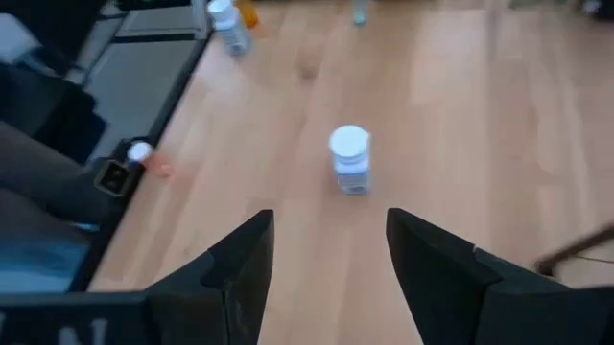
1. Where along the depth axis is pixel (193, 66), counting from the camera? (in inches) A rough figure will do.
23 inches
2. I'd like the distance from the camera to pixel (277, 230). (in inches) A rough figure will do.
15 inches
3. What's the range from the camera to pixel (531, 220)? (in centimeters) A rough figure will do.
32 centimeters
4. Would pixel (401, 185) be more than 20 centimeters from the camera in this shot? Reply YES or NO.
YES
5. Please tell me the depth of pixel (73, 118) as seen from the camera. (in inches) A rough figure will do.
41 inches
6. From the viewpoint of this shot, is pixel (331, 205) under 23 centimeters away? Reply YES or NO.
NO
